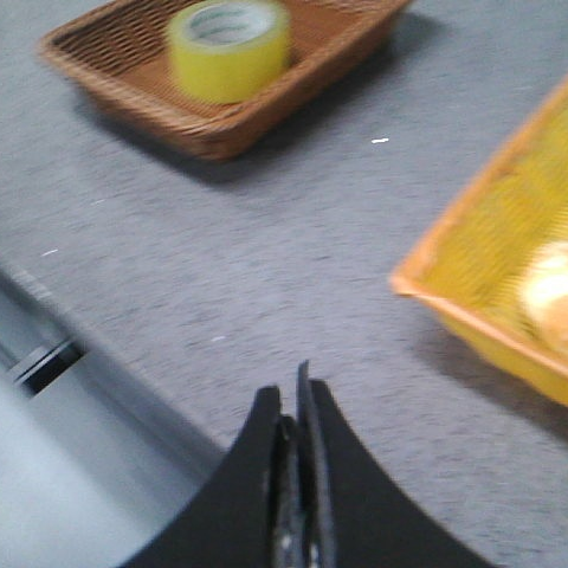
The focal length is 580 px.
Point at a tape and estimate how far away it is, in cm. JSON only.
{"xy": [217, 52], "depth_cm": 50.6}
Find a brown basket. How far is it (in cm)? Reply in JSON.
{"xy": [109, 50], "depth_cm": 58.1}
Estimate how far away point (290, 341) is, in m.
0.378
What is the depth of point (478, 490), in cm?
30.7
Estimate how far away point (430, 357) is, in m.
0.362
